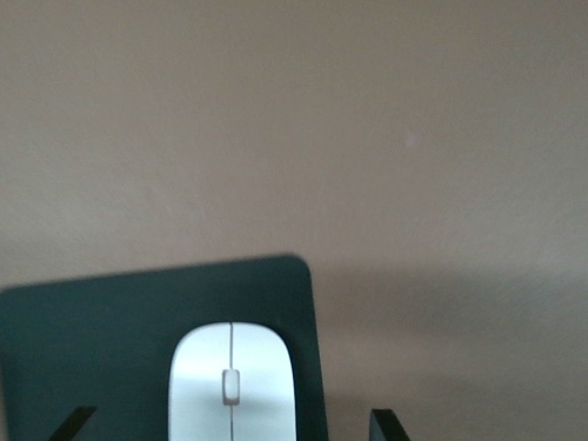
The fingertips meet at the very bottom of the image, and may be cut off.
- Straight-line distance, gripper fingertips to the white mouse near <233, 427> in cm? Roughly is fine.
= 3
